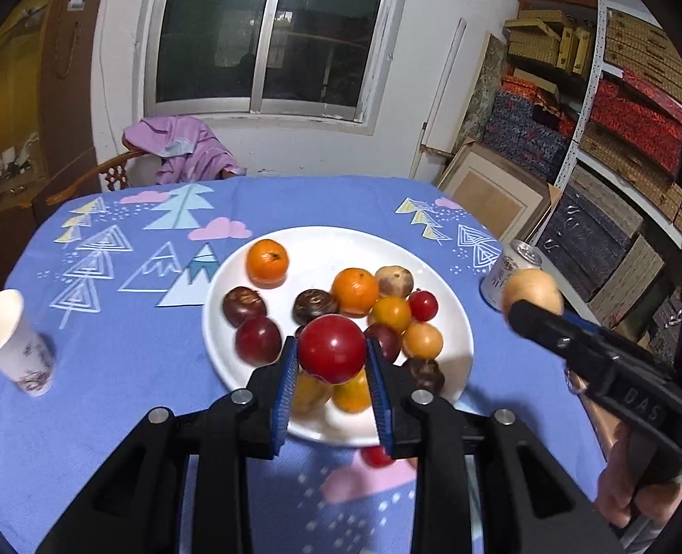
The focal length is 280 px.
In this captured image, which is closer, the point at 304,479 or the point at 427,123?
the point at 304,479

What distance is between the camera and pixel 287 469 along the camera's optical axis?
16.3 centimetres

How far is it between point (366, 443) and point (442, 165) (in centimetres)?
162.3

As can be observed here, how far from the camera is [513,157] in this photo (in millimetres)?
1159

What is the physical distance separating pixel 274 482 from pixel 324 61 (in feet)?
4.89

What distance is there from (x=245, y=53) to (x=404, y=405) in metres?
1.43

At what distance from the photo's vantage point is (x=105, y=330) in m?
0.20

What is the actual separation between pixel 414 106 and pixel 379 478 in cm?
150.2

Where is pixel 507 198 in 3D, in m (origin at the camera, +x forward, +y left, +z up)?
(1.082, -0.773, 0.363)

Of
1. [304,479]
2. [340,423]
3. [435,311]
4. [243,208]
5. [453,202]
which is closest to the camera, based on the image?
[304,479]

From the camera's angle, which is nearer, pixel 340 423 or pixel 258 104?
pixel 340 423

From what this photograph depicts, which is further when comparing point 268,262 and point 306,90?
point 306,90

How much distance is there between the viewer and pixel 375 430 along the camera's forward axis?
0.603 ft

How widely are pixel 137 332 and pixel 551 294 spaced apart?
1.083 ft

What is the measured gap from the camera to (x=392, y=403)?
0.255 ft

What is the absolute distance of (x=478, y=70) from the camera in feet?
3.47

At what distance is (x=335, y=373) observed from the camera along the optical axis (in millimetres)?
108

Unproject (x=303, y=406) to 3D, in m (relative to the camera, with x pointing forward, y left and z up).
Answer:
(0.173, 0.025, -0.088)

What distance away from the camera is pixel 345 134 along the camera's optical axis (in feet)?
4.05

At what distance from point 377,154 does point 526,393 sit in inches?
52.99

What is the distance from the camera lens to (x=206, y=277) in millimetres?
284

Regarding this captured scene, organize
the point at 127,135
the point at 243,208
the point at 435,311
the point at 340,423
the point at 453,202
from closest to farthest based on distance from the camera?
the point at 340,423
the point at 435,311
the point at 243,208
the point at 453,202
the point at 127,135

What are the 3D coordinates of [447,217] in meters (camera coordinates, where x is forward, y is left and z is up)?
(0.516, -0.213, 0.118)
